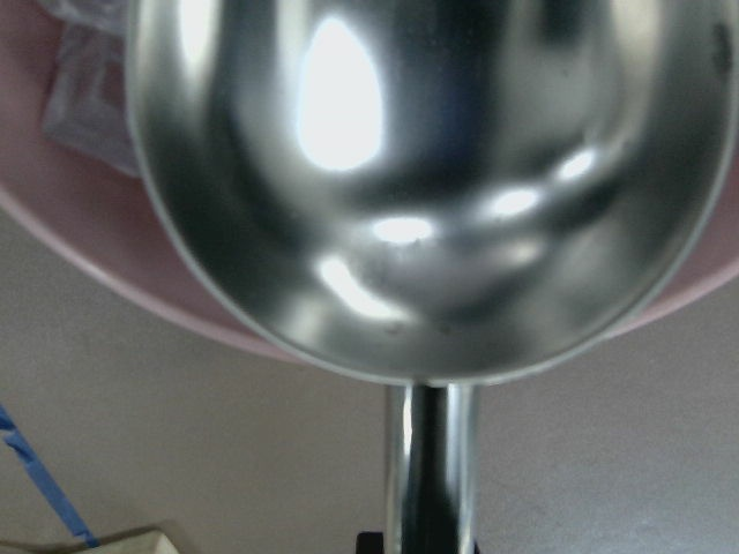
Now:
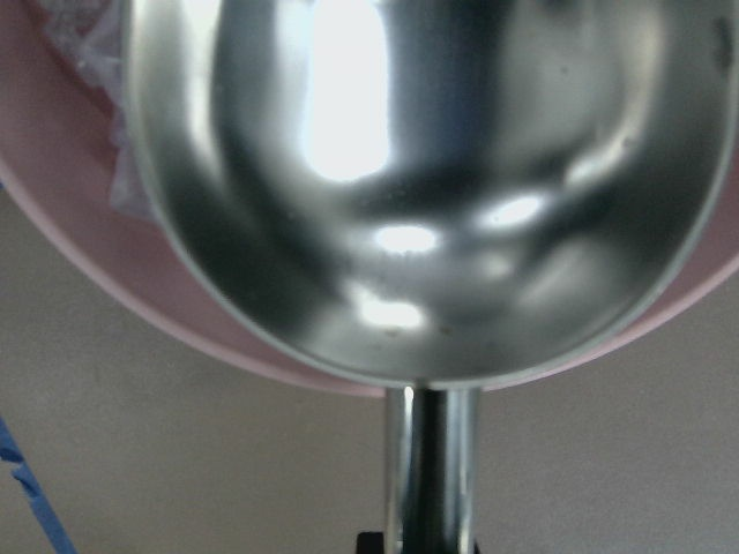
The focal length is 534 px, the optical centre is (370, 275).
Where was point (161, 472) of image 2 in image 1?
[159, 438]
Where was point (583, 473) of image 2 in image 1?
[586, 437]
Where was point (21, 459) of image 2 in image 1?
[12, 427]
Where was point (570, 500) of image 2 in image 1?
[571, 462]
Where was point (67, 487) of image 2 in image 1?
[63, 453]
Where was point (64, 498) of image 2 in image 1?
[60, 462]
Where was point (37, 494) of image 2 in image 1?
[32, 459]
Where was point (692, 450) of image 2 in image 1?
[695, 416]
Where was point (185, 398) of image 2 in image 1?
[181, 367]
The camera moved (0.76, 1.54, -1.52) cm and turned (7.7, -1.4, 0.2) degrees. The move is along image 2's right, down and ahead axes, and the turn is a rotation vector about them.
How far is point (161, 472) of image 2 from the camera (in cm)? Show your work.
Same point in image 1: (159, 438)
Lens distortion: small
Corrected for the turn = (159, 438) rotated by (-7.7, 1.4, -0.2) degrees = (164, 519)
Shift in y = 519 - 472 = 47 px
Pixels from centre = 519 - 275 = 244 px
Depth = (focal length · move down - pixels from centre · move ahead) / shift = (534 · 1.54 - 244 · (-1.52)) / 47 = (822.36 - (-370.88)) / 47 = 1193.24 / 47 = 25.4 cm
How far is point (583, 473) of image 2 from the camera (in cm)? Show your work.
Same point in image 1: (586, 437)
Lens distortion: small
Corrected for the turn = (586, 437) rotated by (-7.7, 1.4, -0.2) degrees = (614, 521)
Shift in y = 521 - 473 = 48 px
Pixels from centre = 521 - 275 = 246 px
Depth = (focal length · move down - pixels from centre · move ahead) / shift = (534 · 1.54 - 246 · (-1.52)) / 48 = (822.36 - (-373.92)) / 48 = 1196.28 / 48 = 24.9 cm
